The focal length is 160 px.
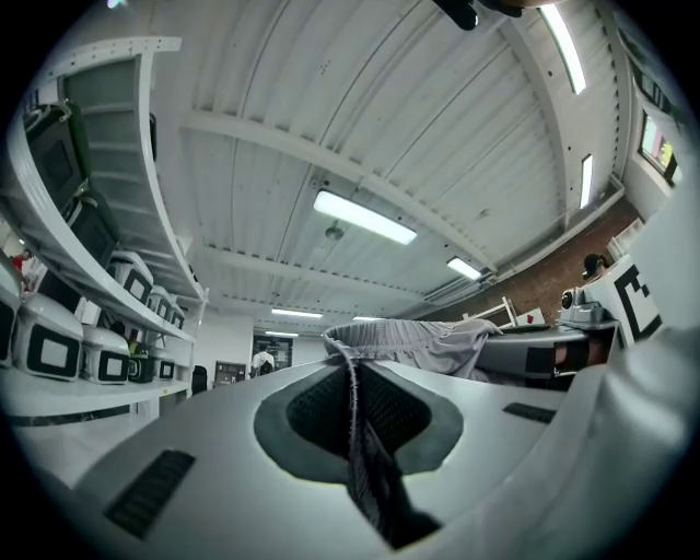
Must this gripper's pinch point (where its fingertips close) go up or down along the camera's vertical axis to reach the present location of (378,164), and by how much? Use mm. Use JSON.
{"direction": "up", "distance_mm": 1169}

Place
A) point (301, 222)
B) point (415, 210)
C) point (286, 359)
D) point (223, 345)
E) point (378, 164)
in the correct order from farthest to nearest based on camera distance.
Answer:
point (286, 359) > point (223, 345) > point (301, 222) > point (415, 210) > point (378, 164)

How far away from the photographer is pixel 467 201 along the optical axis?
179.2 centimetres

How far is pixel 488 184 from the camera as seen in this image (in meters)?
1.531

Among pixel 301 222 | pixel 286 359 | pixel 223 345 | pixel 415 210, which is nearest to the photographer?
pixel 415 210

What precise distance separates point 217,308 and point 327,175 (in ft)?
15.423

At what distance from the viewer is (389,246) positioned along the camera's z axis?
2524 mm

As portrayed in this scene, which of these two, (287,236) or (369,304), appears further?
(369,304)

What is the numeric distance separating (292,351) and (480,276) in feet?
16.860

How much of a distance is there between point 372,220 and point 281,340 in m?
4.565

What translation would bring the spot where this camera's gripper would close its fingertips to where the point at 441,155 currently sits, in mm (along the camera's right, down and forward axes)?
(889, -1283, 1197)

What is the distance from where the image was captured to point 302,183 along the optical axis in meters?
1.532

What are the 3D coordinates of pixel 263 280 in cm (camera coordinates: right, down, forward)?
(-178.2, 4.1, 309.2)

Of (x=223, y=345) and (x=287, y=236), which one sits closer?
(x=287, y=236)

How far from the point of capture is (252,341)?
417.9cm

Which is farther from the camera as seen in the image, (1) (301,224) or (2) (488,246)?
(2) (488,246)

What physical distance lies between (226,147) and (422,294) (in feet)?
15.414

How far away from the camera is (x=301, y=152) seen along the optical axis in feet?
3.619

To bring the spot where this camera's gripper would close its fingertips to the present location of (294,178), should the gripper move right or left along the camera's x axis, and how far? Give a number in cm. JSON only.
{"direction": "left", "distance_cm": 58.3}

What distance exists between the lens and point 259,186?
1.488 m

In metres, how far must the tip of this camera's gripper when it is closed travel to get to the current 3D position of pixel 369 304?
4.464

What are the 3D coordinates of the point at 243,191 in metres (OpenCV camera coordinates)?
(-1.186, -0.952, 1.500)

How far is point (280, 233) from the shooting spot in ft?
6.959

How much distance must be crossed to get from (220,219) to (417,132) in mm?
2433

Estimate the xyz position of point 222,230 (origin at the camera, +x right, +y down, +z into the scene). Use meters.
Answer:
(-1.800, -0.676, 1.915)

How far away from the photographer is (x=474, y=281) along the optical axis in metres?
3.422

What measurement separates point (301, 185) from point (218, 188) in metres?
0.955
